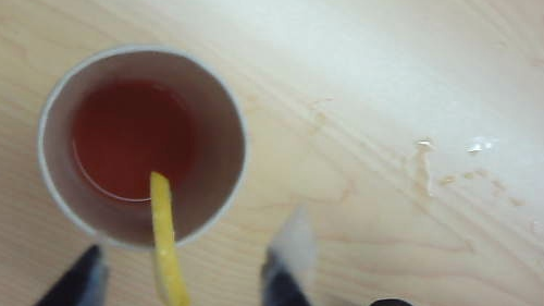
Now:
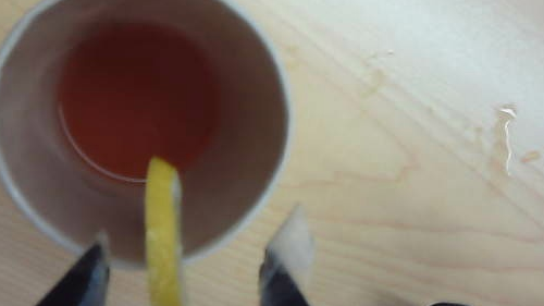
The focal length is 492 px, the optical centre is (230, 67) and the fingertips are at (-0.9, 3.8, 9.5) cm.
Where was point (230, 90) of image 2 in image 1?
[203, 130]
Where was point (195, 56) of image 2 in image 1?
[175, 105]
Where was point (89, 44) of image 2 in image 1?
[97, 95]
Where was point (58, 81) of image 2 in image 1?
[72, 124]
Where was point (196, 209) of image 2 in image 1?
[178, 214]
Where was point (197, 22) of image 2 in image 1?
[178, 79]
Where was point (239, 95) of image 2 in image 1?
[210, 132]
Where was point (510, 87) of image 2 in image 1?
[426, 124]
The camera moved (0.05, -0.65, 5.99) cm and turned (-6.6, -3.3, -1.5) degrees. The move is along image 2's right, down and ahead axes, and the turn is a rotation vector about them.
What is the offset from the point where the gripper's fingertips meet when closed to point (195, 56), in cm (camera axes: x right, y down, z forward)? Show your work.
In image 1: (175, 105)
Lens distortion: small
Without the rotation = (175, 105) rotated by (6.6, 3.3, 1.5) degrees = (203, 47)
Shift in y = 47 − 56 = -9 px, too small to triangulate
Depth ≈ 19.4 cm
Right of the camera = (x − centre x) × depth / focal length = (195 − 230) × 19.4 / 492 = -1.4 cm
Down from the camera = (y − centre y) × depth / focal length = (56 − 67) × 19.4 / 492 = -0.4 cm
From the fingertips = (right, down, depth) − fingertips = (-1.4, -0.4, 19.4) − (-0.9, 3.8, 9.5) = (-0.5, -4.2, 9.9) cm
Would closing now pinch that exact spot? no
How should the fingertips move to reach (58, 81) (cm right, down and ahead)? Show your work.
In image 1: (72, 124)
Lens distortion: small
Without the rotation = (72, 124) rotated by (6.6, 3.3, 1.5) degrees = (103, 63)
Shift in x = 103 − 58 = 45 px
Pixels from centre = 103 − 230 = -127 px
Depth = (focal length × move right − pixels from centre × move ahead) / shift = (492 × 0.05 − (-127) × 5.99) / 45 = (24.6 − (-760.73)) / 45 = 785.33 / 45 = 17.5 cm
Right of the camera = (x − centre x) × depth / focal length = (58 − 230) × 17.5 / 492 = -6.1 cm
Down from the camera = (y − centre y) × depth / focal length = (81 − 67) × 17.5 / 492 = 0.5 cm
From the fingertips = (right, down, depth) − fingertips = (-6.1, 0.5, 17.5) − (-0.9, 3.8, 9.5) = (-5.2, -3.3, 8.0) cm
Would closing now pinch that exact spot? no
